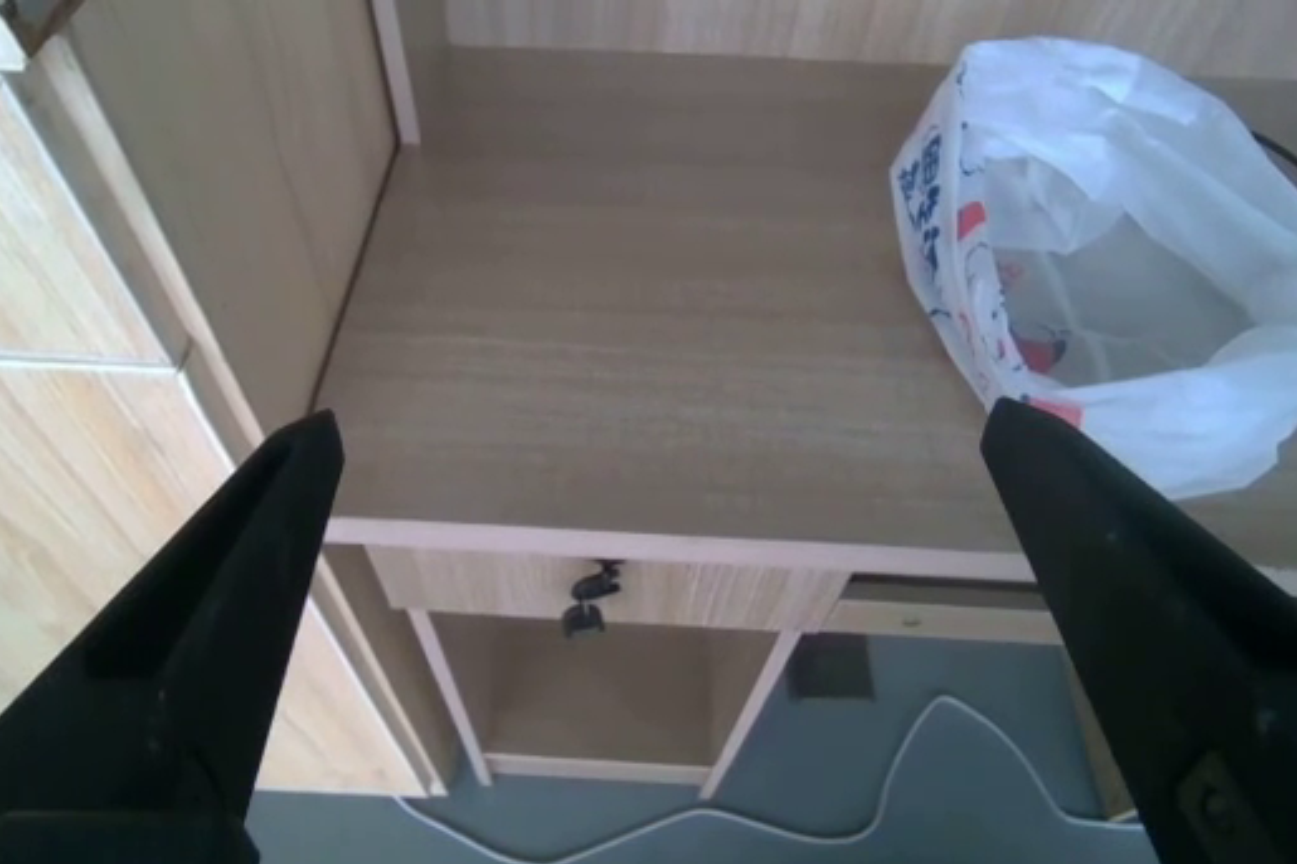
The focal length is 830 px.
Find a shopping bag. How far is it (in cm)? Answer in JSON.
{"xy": [1137, 253], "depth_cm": 56.5}
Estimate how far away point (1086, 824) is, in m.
1.039
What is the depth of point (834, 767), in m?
1.069
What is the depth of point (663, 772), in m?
0.975
